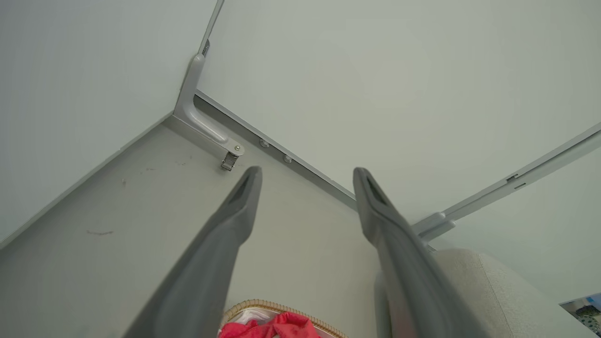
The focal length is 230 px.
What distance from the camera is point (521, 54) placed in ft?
1.606

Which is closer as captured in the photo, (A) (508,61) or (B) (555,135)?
(A) (508,61)

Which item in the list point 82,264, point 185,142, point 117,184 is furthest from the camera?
point 185,142

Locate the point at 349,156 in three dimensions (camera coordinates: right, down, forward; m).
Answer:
(0.156, -0.014, 0.744)

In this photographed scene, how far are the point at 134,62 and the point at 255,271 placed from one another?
19.04 inches

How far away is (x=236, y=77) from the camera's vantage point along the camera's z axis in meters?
0.642

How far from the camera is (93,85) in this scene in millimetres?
274

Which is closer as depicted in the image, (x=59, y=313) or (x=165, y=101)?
(x=59, y=313)

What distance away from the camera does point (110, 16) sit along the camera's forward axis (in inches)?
9.22

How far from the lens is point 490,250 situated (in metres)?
0.910

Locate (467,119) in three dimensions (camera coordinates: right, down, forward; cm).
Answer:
(45.0, -11.3, 60.7)

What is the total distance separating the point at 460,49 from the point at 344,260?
0.655 metres

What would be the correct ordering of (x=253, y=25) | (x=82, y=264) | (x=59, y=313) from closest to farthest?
(x=59, y=313), (x=82, y=264), (x=253, y=25)

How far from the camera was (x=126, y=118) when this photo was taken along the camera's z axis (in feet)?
1.297

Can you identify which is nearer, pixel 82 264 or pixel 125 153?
pixel 82 264

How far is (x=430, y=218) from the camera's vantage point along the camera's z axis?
33.39 inches

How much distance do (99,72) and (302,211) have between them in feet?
2.006

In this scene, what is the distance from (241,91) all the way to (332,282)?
612 mm

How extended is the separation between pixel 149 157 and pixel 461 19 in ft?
2.567

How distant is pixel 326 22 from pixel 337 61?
0.091 meters

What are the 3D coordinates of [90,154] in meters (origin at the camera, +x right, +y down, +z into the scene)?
(-0.344, -0.010, 0.358)

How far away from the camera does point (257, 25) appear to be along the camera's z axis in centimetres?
55.0

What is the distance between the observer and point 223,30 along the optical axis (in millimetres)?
570
